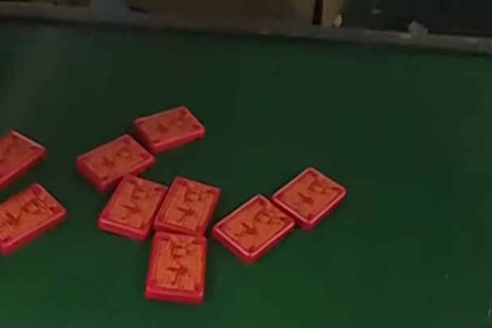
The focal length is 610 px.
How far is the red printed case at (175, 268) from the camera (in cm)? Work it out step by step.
Endpoints: (181, 234), (173, 302)
Actual size ~ 6.9 cm
Size in the image = sqrt((181 - 173)**2 + (302 - 234)**2) = 68 px
Distance = focal length * actual size / size in the image = 610 * 6.9 / 68 = 61.9 cm
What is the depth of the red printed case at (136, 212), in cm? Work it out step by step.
Endpoints: (142, 178), (118, 235)
Actual size ~ 6.8 cm
Size in the image = sqrt((142 - 118)**2 + (235 - 178)**2) = 62 px
Distance = focal length * actual size / size in the image = 610 * 6.8 / 62 = 66.9 cm
